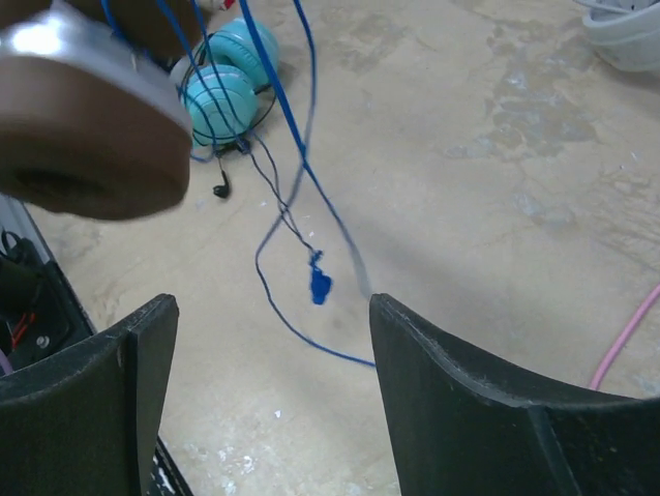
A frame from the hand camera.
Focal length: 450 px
(1) would 30 inches of forward travel leave the gripper short of the teal headphones
Answer yes or no.
Solution: no
(2) left or right for the teal headphones
Solution: Confirmed: left.
